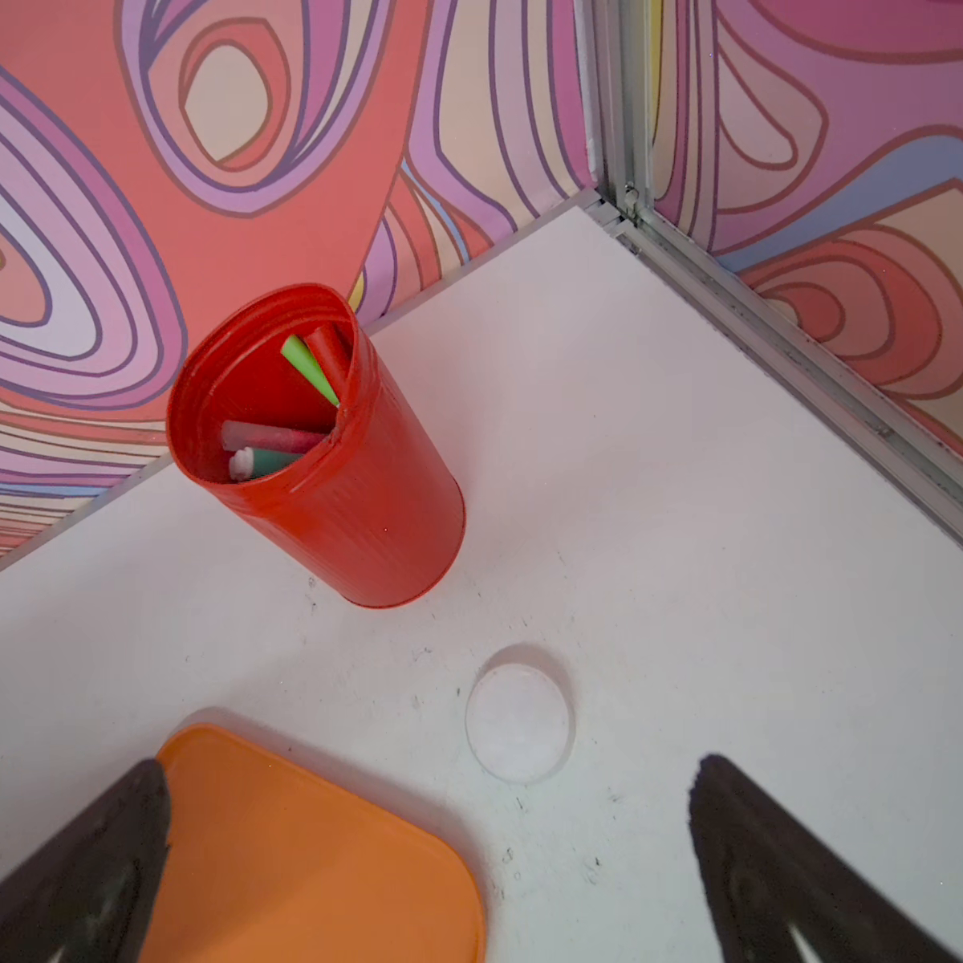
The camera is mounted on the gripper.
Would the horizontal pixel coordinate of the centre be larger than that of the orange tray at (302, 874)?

Yes.

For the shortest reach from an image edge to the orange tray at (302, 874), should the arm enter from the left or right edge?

Left.

